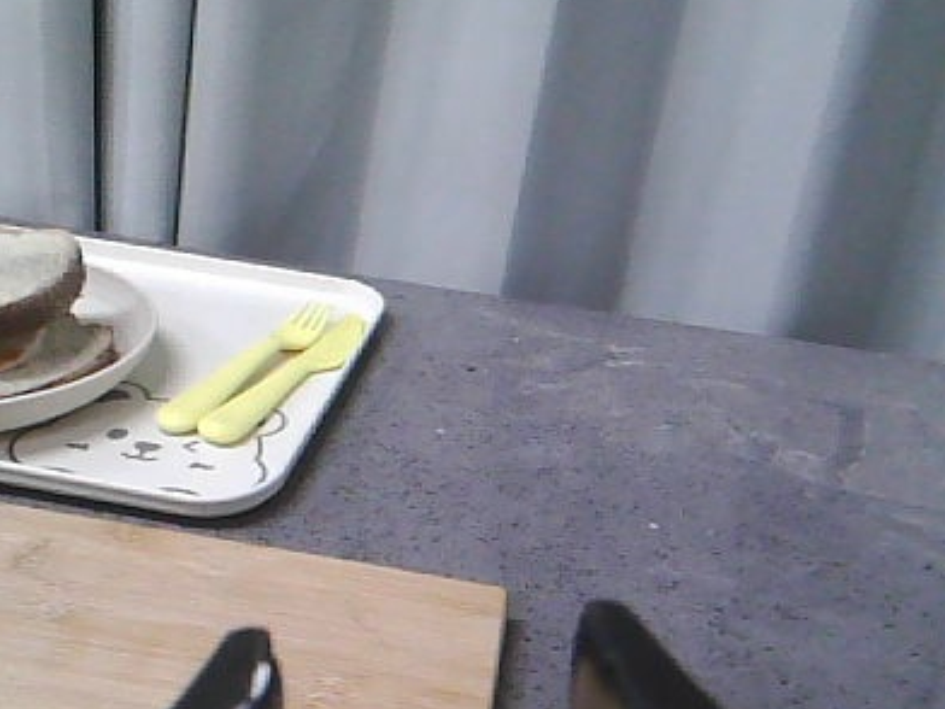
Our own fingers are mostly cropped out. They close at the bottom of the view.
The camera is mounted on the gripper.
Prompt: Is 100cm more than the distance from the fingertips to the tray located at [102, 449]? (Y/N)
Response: Y

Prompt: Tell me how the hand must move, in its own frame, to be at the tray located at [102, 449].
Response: 14.5cm left, then 14.4cm down, then 38.6cm forward

